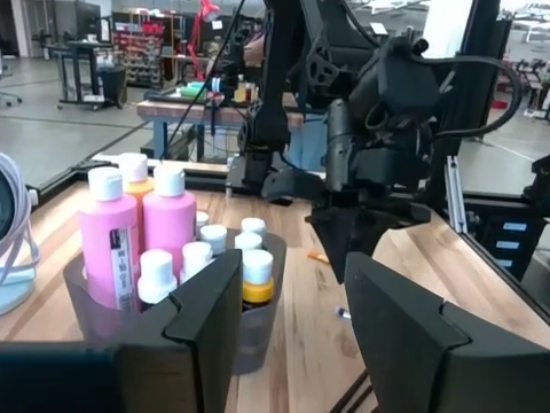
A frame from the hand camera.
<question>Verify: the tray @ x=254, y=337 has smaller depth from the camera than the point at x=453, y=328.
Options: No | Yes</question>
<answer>No</answer>
